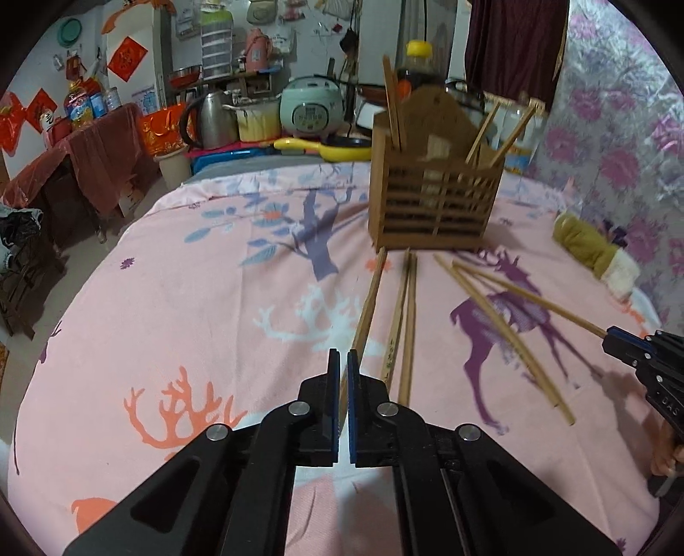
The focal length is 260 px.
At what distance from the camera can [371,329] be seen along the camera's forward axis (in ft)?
0.701

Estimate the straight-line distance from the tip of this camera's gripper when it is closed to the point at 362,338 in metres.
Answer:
0.078

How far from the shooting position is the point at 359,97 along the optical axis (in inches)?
28.36

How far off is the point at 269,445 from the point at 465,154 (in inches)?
13.79

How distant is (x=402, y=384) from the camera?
0.583 feet

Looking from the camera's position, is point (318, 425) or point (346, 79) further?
point (346, 79)

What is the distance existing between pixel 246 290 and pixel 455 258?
237mm

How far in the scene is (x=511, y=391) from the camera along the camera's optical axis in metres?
0.169

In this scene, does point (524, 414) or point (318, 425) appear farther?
point (524, 414)

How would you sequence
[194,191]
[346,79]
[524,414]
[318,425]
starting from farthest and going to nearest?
[346,79] > [194,191] > [524,414] > [318,425]

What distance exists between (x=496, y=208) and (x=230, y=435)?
0.519 m

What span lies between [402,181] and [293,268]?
0.466ft

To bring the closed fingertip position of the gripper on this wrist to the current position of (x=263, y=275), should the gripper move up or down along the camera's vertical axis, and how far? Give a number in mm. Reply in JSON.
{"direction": "up", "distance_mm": 51}

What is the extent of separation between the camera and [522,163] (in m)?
0.574

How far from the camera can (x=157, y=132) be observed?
3.979 feet

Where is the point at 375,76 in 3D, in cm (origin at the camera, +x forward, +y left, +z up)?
(159.0, -25.6, 173.1)

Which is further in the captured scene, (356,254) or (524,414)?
(356,254)

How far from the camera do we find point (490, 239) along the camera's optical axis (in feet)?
1.092

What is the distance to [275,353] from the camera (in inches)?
7.53

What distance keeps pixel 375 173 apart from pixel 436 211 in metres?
0.080

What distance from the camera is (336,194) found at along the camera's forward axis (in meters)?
0.407

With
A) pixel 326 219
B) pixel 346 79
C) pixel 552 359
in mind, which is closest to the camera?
pixel 552 359

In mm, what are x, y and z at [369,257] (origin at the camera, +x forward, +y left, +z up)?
(288, -29, 37)

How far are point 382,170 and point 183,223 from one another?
304 millimetres

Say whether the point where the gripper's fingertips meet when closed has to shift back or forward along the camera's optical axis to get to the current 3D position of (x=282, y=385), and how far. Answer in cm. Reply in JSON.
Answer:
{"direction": "forward", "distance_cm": 4.2}

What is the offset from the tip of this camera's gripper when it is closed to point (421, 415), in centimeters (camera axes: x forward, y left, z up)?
(3.0, -5.4, -5.0)

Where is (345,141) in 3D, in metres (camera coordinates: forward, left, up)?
(0.617, -0.005, 0.397)
